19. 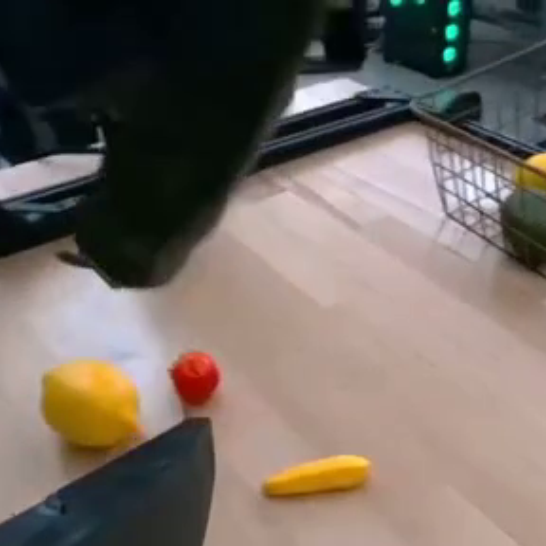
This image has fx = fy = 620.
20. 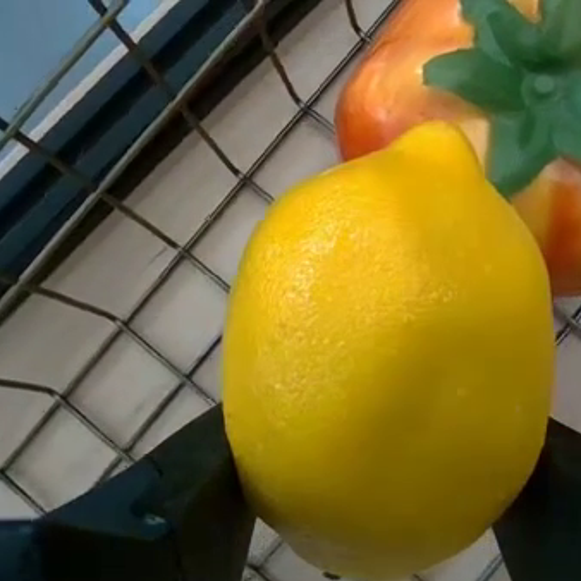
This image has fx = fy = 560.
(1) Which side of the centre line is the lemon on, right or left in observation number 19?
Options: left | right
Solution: left
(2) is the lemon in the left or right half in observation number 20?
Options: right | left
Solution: right
